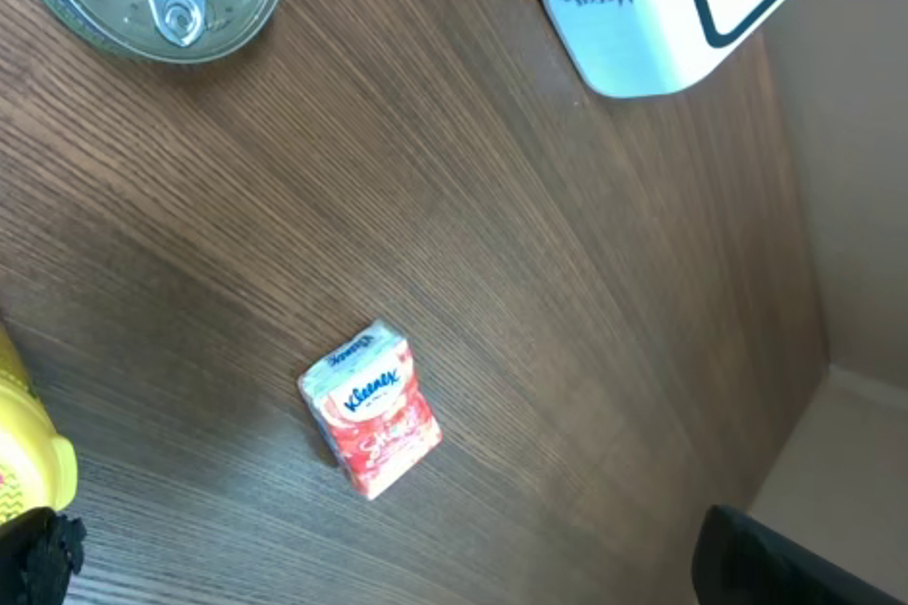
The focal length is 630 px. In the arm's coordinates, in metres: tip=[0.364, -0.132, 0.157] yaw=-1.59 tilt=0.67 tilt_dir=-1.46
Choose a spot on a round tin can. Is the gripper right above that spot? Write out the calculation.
Round tin can: at (157, 16)
Spot straight below the gripper: (80, 272)
Offset right in the picture ≈ 0.025 m
Offset up in the picture ≈ 0.082 m
Picture right, in the arm's axes = (cos(yaw), sin(yaw)) = (cos(-1.59), sin(-1.59)) = (-0.019, -1.000)
Picture up, in the arm's axes = (-sin(yaw), cos(yaw)) = (1.000, -0.019)
Move = offset right · picture right + offset up · picture up = 0.025 · (-0.019, -1.000) + 0.082 · (1.000, -0.019) = (0.082, -0.027) m
Target = tip + move = (0.364, -0.132) + (0.082, -0.027) = (0.446, -0.159) m
Distance to move = √(0.082² + (-0.027)²) = 0.086 m
Lined up (within 0.02 m)? 0.086 ≥ 0.02, so no
